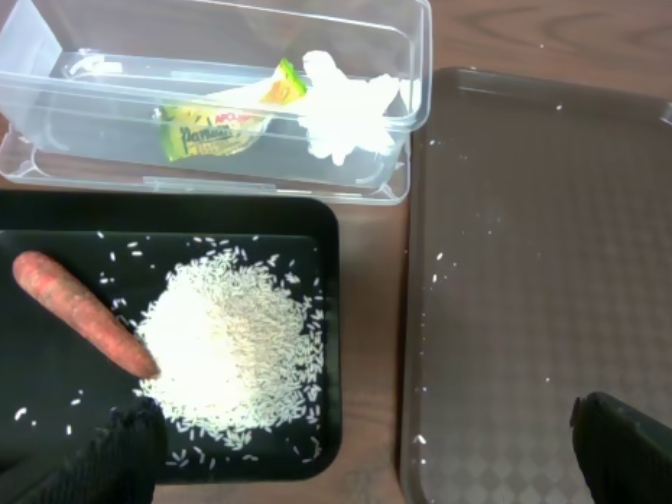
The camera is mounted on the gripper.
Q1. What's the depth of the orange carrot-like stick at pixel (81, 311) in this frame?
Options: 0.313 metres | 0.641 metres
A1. 0.313 metres

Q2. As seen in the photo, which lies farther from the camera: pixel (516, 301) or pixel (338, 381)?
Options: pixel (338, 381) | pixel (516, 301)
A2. pixel (516, 301)

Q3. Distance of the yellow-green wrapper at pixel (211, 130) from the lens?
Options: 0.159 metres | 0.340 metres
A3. 0.340 metres

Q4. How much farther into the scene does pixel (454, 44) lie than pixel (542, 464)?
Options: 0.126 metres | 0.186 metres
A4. 0.186 metres

